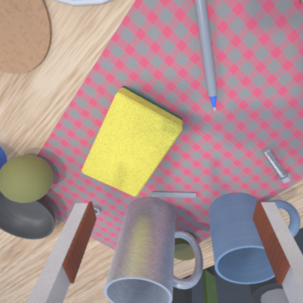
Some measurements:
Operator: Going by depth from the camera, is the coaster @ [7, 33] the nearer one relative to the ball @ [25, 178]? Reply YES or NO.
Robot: YES
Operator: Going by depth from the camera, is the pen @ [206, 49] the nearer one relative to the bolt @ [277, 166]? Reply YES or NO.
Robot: YES
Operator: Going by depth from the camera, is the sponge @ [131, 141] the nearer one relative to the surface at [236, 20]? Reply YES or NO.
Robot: NO
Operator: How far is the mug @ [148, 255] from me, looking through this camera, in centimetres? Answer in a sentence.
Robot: Measured from the camera, the mug @ [148, 255] is 24.0 centimetres away.
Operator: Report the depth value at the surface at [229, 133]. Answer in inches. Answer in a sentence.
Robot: The z-distance from the camera to the surface at [229, 133] is 9.7 inches.
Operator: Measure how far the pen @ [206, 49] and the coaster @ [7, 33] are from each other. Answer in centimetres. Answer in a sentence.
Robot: The straight-line distance between the pen @ [206, 49] and the coaster @ [7, 33] is 18.3 centimetres.
